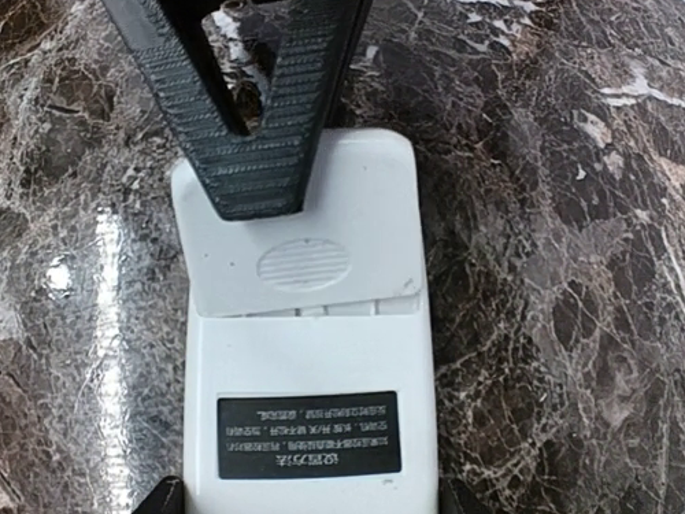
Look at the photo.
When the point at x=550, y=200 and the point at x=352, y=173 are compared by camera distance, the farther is the point at x=550, y=200.
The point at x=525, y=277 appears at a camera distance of 0.12m.
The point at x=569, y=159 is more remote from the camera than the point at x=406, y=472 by 0.05m.
